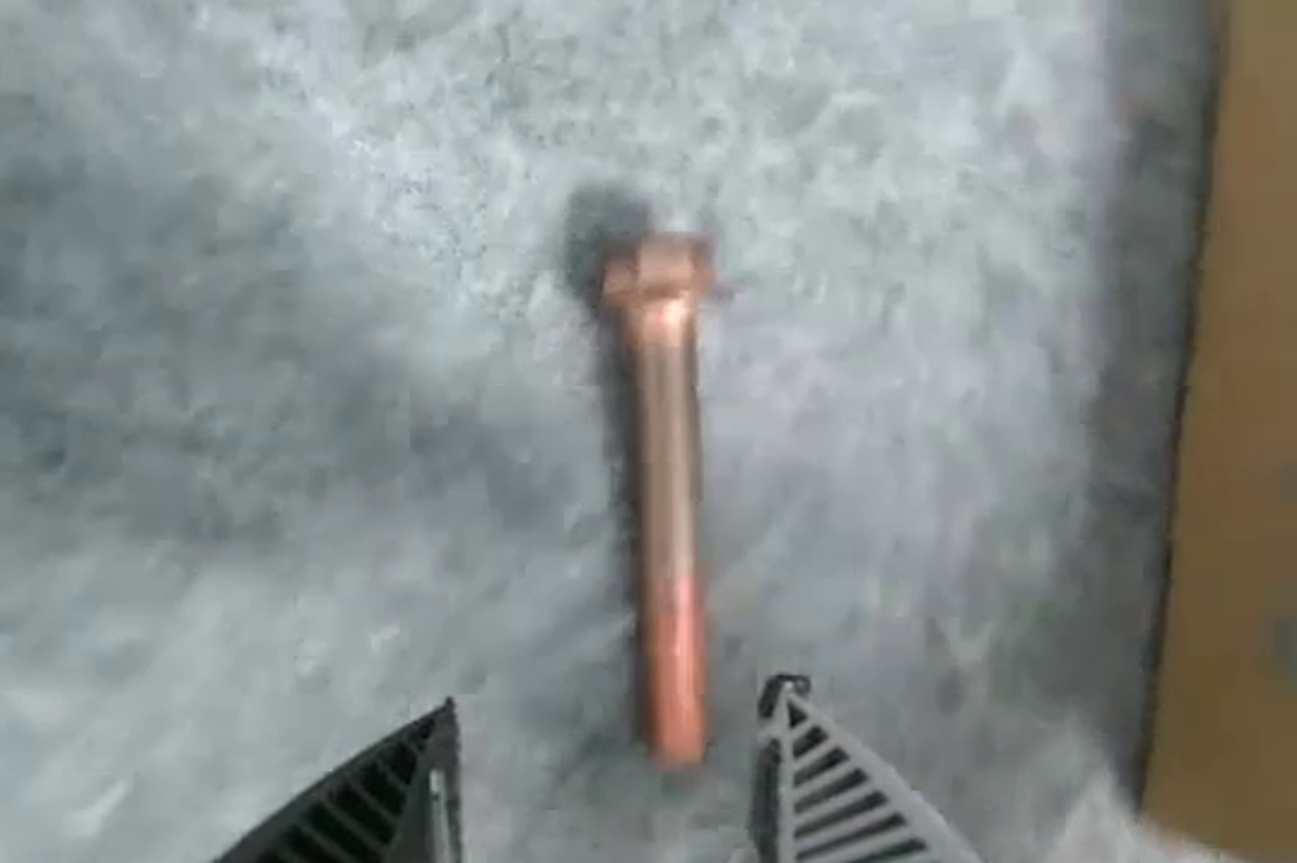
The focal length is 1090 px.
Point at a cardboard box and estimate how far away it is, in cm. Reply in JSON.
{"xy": [1225, 717], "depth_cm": 18.5}
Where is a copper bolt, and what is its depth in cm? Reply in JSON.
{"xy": [656, 283], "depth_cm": 15.7}
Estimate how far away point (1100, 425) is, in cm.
19.5
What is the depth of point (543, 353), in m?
0.169
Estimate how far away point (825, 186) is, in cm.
18.1
